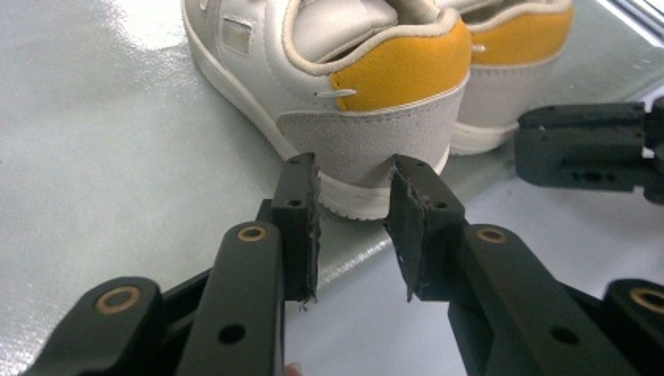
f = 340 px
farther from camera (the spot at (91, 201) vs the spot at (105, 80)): spot at (105, 80)
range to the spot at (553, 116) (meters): 0.146
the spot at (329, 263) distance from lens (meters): 0.132
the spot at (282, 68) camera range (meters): 0.111
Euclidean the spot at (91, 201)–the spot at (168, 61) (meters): 0.080
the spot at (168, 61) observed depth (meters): 0.171
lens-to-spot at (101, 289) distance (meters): 0.060
